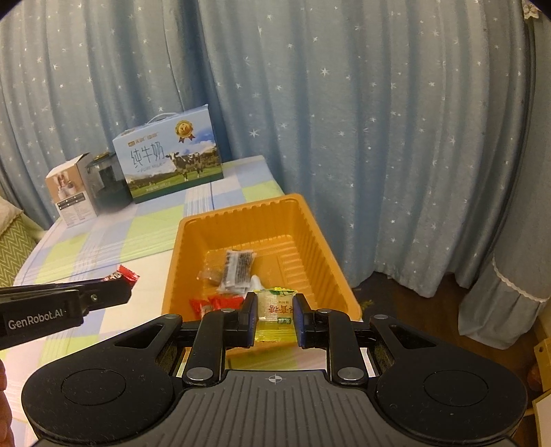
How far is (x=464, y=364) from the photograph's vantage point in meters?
0.051

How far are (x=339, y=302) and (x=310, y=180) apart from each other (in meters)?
0.711

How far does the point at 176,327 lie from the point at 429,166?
1.011 metres

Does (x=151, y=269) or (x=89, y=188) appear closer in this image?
(x=151, y=269)

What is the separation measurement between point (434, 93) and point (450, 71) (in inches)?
4.26

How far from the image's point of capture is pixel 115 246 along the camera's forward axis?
0.508m

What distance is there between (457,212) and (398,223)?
281 mm

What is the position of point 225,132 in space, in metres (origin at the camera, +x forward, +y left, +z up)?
(0.799, 0.164, 0.350)

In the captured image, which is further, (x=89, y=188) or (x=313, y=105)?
(x=313, y=105)

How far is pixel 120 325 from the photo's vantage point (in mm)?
339

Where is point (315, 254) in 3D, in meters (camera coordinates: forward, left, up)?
(0.347, -0.054, -0.023)

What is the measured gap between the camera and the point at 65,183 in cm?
56.0

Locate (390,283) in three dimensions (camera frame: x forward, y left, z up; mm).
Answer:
(1238, -596, -238)

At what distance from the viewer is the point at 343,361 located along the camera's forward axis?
6.2 centimetres

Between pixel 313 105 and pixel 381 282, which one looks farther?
pixel 381 282

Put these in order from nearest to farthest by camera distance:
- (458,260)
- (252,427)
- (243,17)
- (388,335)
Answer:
(252,427) < (388,335) < (243,17) < (458,260)

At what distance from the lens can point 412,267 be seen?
1111 millimetres

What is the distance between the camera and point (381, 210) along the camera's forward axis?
1.043 m

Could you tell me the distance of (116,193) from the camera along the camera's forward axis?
626mm

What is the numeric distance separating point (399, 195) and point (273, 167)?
1.758ft

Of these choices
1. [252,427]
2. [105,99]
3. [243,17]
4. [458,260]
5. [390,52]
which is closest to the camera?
[252,427]

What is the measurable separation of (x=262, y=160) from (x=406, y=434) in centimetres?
78.9

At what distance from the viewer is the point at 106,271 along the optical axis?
0.447m
